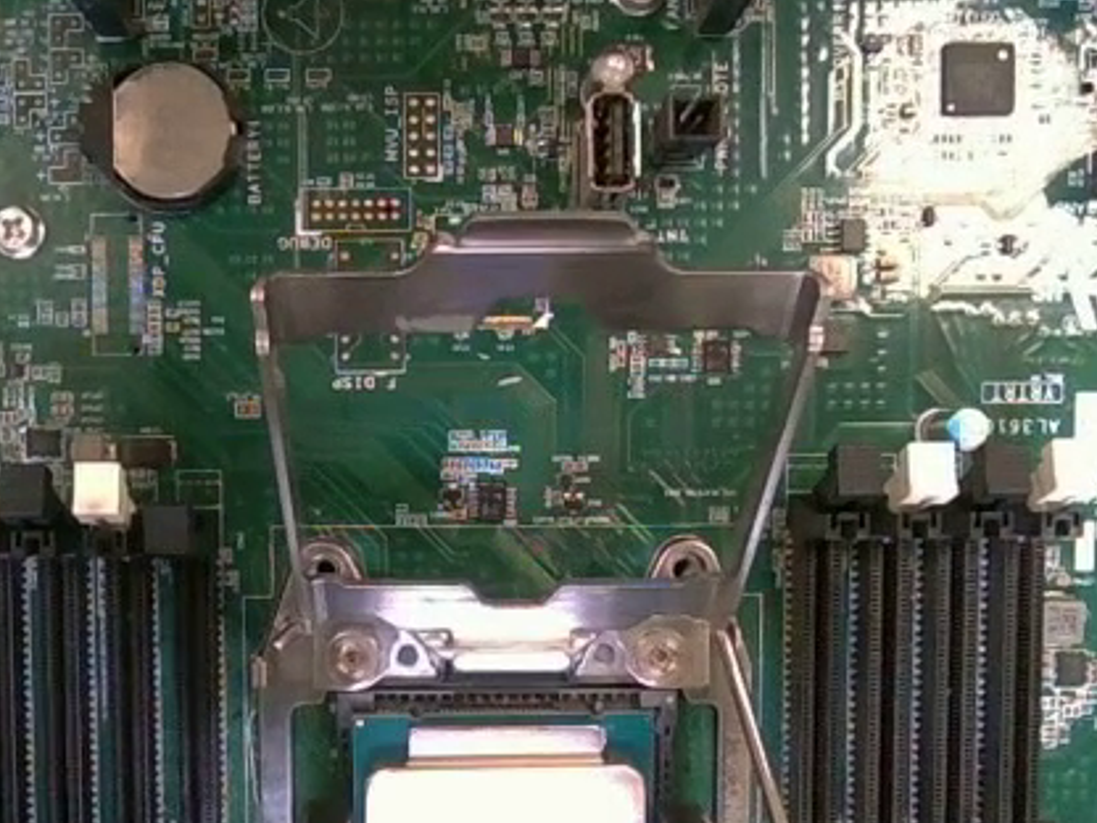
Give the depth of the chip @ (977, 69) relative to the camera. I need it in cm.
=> approx. 15.4 cm
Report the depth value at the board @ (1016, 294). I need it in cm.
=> approx. 15.6 cm
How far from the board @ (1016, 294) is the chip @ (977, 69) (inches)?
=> approx. 1.3 in
